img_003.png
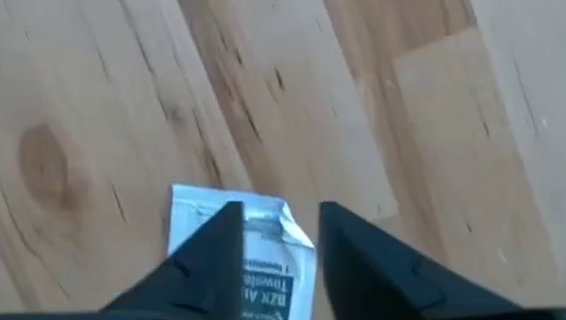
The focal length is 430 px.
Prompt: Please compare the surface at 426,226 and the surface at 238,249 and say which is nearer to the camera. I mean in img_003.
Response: the surface at 238,249

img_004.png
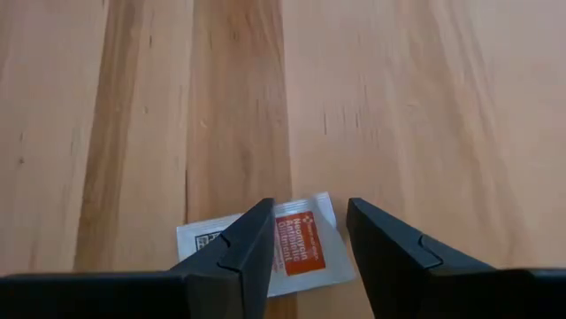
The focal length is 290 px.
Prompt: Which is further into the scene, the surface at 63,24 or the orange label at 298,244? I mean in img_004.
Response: the surface at 63,24

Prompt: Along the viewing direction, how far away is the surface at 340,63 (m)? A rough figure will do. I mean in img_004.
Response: 0.12 metres

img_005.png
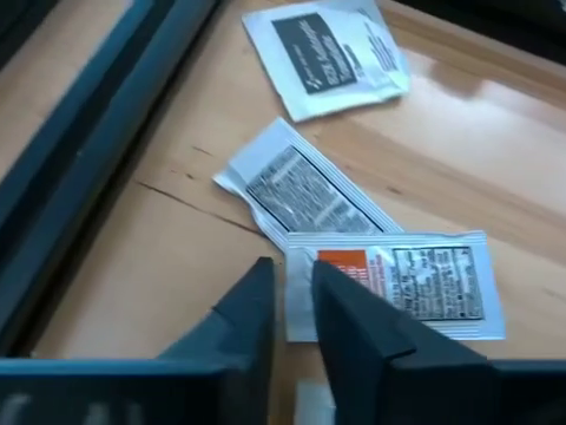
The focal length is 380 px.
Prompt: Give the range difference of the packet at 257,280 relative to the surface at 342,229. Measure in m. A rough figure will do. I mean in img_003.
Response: 0.06 metres

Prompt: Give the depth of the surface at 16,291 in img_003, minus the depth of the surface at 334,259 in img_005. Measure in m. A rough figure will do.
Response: 0.04 metres

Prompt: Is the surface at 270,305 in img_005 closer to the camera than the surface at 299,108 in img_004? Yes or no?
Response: yes

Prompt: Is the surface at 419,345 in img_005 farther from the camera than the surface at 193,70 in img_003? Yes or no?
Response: no

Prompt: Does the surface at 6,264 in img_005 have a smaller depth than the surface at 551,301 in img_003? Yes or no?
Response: yes

